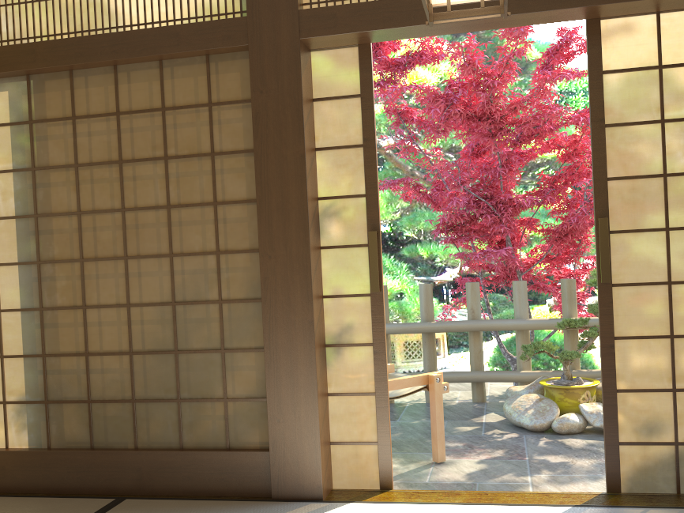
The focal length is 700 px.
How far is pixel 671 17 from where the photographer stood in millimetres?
3202

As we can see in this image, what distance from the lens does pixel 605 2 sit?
308 centimetres

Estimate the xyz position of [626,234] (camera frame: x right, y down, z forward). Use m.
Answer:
(1.34, -0.10, 3.25)

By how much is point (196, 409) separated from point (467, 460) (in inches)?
67.3

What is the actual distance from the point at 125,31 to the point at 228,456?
2202mm

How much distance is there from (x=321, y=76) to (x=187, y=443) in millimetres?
1999

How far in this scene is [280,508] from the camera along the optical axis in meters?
3.28

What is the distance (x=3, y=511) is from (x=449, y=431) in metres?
2.85

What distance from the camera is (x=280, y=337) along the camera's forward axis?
3.41 meters

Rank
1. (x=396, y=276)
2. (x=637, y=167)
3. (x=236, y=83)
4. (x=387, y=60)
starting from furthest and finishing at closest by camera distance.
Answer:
(x=396, y=276)
(x=387, y=60)
(x=236, y=83)
(x=637, y=167)

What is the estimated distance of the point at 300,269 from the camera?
3.39 meters

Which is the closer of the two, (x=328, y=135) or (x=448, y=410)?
(x=328, y=135)

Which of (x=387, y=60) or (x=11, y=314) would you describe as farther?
(x=387, y=60)

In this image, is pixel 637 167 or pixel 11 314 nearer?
pixel 637 167

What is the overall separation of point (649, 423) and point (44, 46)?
11.6 feet

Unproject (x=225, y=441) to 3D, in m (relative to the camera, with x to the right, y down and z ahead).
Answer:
(-0.59, 0.94, 3.58)

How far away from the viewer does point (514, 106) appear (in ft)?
18.6

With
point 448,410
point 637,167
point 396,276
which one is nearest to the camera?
point 637,167

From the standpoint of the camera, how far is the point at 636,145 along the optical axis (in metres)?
3.24

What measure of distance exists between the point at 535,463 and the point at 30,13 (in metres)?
3.78

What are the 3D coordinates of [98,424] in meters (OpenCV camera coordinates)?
(-1.29, 0.89, 3.74)

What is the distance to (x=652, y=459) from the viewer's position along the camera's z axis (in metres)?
3.22

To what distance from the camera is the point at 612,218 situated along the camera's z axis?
10.7ft
